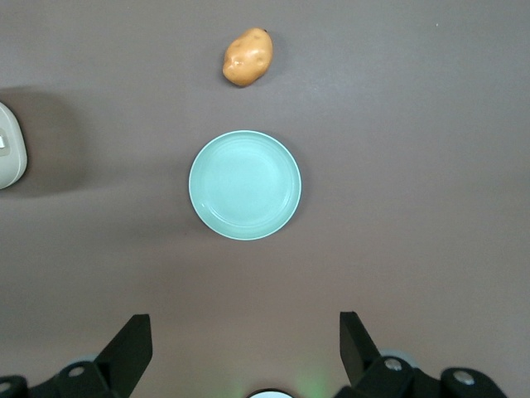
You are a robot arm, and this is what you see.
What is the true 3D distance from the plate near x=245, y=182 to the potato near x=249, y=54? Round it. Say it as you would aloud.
Eight inches.

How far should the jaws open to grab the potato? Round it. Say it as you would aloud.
Four inches.

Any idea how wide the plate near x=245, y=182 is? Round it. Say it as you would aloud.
Eight inches.

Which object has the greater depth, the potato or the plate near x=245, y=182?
The plate.

